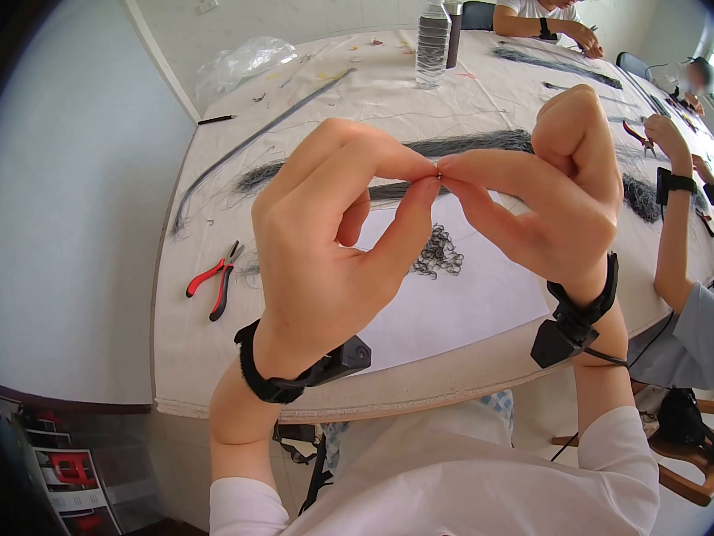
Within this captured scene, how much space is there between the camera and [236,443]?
0.213 m

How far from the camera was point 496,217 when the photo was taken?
119 millimetres

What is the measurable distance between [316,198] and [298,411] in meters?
0.286

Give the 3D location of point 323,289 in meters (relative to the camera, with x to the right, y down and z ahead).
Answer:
(-0.014, 0.009, 0.111)

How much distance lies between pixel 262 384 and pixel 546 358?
0.649 feet

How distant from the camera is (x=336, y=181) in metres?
0.096

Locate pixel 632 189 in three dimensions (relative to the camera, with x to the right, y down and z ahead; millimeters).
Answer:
(551, -163, 317)

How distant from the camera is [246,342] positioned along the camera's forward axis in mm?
176

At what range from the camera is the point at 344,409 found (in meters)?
0.290

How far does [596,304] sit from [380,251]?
169 mm

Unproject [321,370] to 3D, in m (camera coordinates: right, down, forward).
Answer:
(-0.028, 0.078, 0.198)

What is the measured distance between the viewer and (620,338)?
0.177m

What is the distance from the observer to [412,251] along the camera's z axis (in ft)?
0.398

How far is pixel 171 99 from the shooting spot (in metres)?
1.295

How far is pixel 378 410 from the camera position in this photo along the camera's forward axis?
0.285 metres
